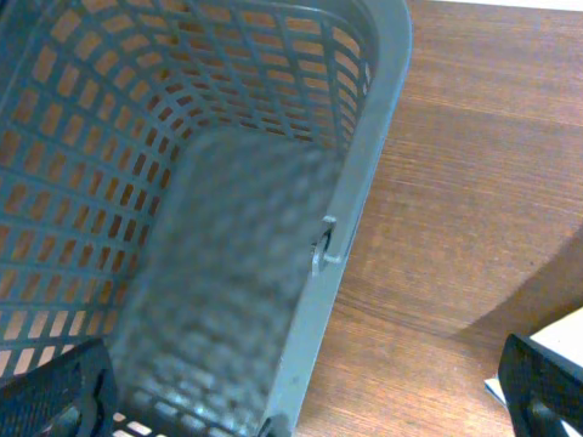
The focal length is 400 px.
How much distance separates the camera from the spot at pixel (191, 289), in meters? Approx. 0.479 m.
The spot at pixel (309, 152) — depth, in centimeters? Approx. 48.0 cm.
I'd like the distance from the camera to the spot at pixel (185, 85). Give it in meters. Approx. 0.437 m.
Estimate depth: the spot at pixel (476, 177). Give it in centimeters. Approx. 45.2 cm.
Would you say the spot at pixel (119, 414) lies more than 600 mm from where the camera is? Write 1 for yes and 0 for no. 0
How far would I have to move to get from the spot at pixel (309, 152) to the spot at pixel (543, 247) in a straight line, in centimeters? Approx. 28.5 cm.
